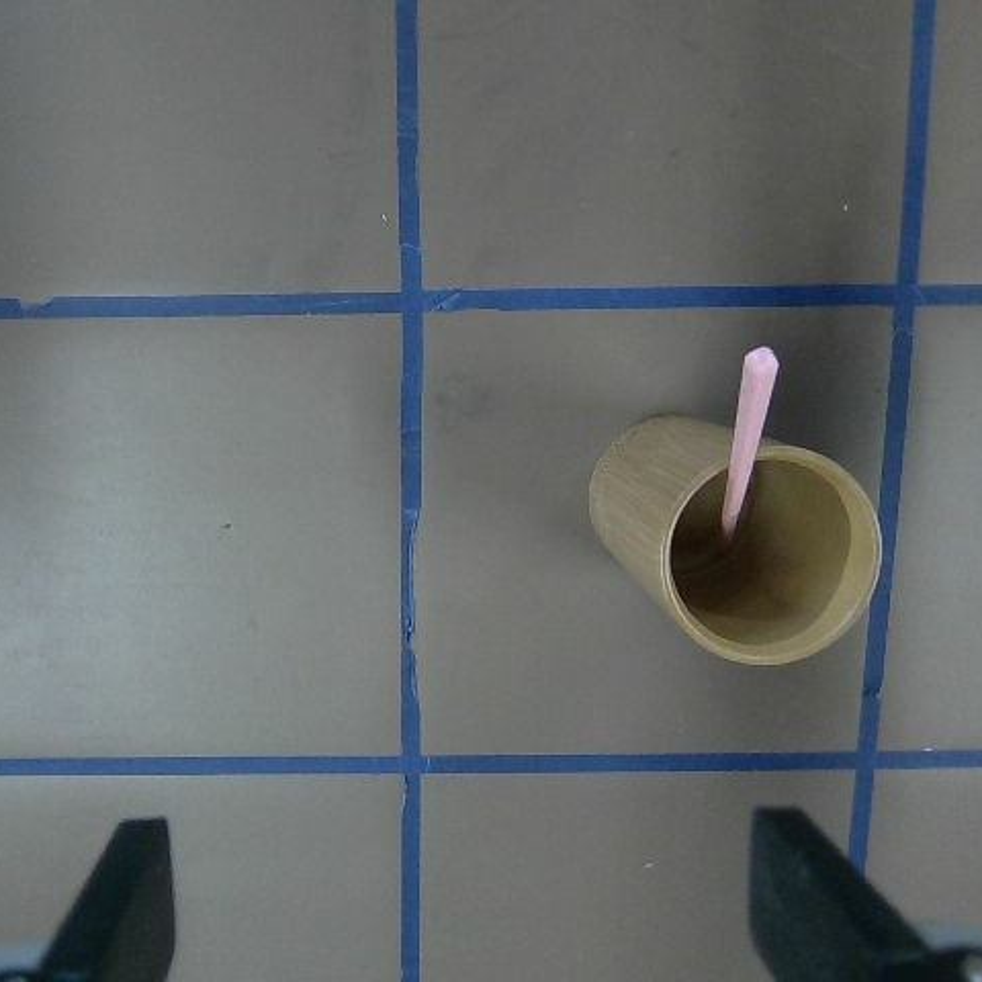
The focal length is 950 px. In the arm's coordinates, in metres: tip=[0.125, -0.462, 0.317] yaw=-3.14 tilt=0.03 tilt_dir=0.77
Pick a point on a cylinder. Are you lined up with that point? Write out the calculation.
Cylinder: at (749, 543)
Where the gripper would land: (424, 533)
Offset right in the picture ≈ 0.151 m
Offset up in the picture ≈ -0.001 m
Picture right, in the arm's axes = (cos(yaw), sin(yaw)) = (cos(-3.14), sin(-3.14)) = (-1.000, -0.002)
Picture up, in the arm's axes = (-sin(yaw), cos(yaw)) = (0.002, -1.000)
Move = offset right · picture right + offset up · picture up = 0.151 · (-1.000, -0.002) + (-0.001) · (0.002, -1.000) = (-0.151, 0.001) m
New position = tip + move = (0.125, -0.462) + (-0.151, 0.001) = (-0.026, -0.461) m
Length of the move = √((-0.151)² + 0.001²) = 0.151 m
Lined up (within 0.02 m)? 0.151 ≥ 0.02, so no
